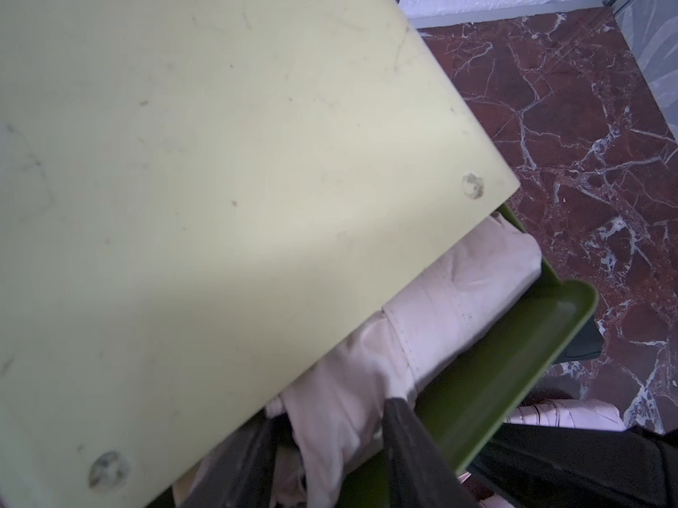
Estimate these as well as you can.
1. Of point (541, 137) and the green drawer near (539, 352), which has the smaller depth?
green drawer near (539, 352)
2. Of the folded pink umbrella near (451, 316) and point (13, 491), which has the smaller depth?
point (13, 491)
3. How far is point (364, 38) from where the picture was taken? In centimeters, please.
11
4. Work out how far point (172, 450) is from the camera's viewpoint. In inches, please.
3
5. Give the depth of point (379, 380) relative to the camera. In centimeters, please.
10
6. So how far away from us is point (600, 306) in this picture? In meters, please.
0.38
